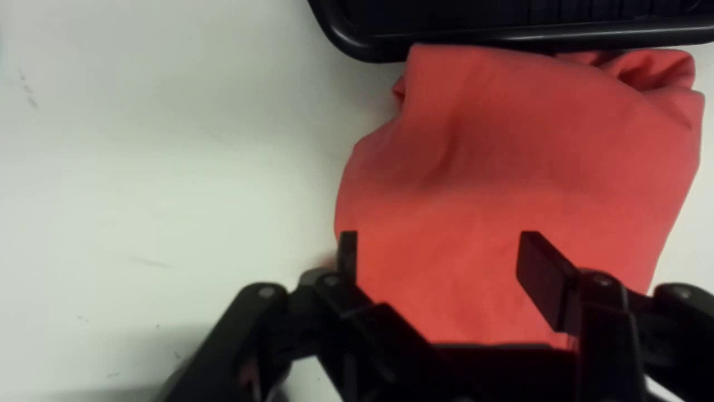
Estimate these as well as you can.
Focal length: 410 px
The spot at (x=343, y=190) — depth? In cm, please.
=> 22.0
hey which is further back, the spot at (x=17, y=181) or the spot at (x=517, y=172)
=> spot at (x=17, y=181)
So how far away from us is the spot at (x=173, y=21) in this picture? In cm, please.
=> 25.1
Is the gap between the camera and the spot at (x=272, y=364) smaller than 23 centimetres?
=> yep
